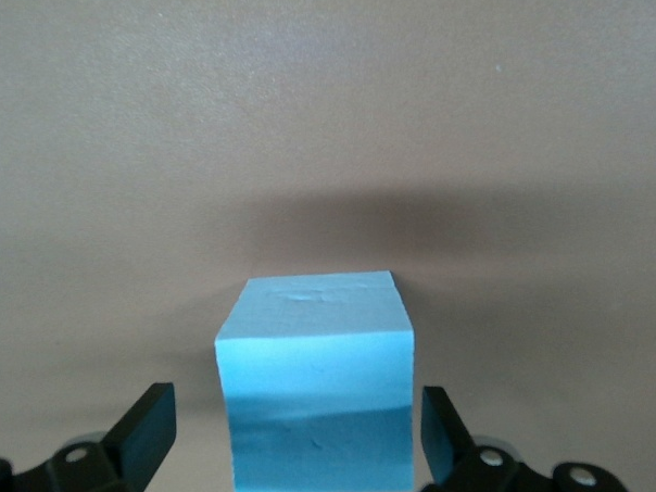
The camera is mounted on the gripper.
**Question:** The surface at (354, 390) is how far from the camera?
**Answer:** approximately 12.9 centimetres

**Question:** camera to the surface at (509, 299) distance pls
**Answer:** approximately 18.5 centimetres

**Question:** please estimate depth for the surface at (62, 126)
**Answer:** approximately 16.9 centimetres

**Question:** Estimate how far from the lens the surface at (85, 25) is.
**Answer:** approximately 16.0 centimetres

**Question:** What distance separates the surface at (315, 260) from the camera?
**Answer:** approximately 18.2 centimetres

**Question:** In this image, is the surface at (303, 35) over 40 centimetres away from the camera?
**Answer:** no

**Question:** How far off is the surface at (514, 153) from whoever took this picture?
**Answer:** approximately 17.0 centimetres

